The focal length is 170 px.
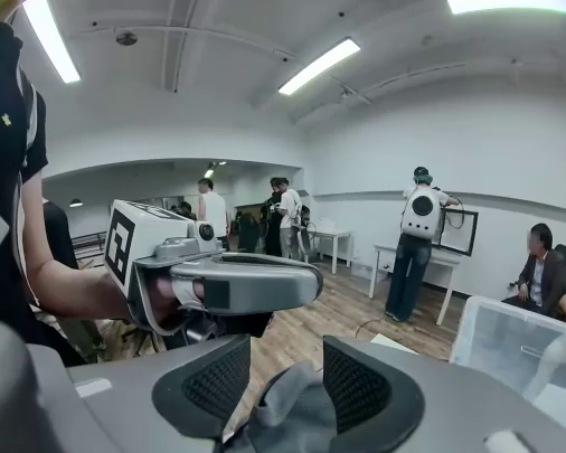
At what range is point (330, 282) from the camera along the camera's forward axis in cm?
257.2

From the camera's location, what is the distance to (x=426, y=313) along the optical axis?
147.3 centimetres

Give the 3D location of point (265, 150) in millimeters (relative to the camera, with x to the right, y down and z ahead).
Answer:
(-350, -1550, 3351)

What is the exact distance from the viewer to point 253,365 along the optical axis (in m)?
1.080

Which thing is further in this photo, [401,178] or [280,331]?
[401,178]

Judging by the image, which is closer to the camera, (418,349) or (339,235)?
(418,349)

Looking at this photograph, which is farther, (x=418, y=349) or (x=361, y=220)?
(x=361, y=220)

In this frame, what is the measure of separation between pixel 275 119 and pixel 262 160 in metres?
1.007

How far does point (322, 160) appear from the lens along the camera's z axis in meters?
3.564

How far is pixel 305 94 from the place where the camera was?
9.201ft

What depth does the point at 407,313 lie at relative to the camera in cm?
139.4

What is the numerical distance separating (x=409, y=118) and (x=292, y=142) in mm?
2343

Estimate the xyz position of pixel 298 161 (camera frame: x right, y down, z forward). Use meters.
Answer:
(0.335, -1.476, 3.775)

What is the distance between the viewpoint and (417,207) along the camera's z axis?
1295 millimetres

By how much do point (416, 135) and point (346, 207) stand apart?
5.802 feet

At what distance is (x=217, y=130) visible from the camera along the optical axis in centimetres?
280.3

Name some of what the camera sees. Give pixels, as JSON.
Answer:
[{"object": "grey garment", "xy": [292, 420]}]

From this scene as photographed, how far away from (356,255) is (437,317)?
1894mm
